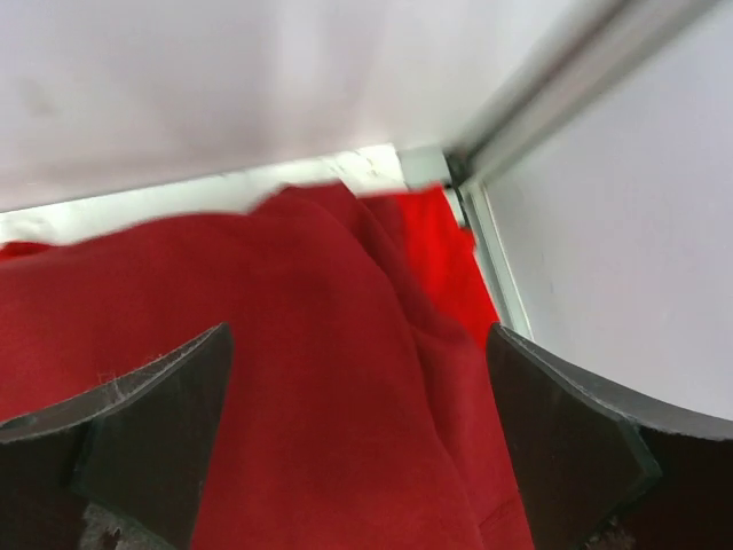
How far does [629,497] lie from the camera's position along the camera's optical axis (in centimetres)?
7.1

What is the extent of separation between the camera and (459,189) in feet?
0.972

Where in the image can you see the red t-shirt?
[298,390]

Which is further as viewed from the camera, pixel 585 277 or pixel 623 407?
pixel 585 277

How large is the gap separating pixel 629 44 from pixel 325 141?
14.1 centimetres

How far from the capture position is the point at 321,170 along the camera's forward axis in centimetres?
25.2

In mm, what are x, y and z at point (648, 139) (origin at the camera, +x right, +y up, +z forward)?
(117, 56, 183)

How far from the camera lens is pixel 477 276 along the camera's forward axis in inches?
9.23

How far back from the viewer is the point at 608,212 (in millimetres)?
210

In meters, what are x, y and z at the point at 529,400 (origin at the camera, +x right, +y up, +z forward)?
(0.042, -0.032, 0.114)

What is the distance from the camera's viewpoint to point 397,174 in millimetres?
262

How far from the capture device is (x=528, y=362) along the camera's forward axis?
4.51 inches

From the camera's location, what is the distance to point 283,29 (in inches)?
5.74

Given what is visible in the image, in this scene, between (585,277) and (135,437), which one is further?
(585,277)

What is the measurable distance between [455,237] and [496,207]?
0.240 feet

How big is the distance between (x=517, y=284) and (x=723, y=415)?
0.425 ft

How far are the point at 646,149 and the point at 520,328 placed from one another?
0.442 ft

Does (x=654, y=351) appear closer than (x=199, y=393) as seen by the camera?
No
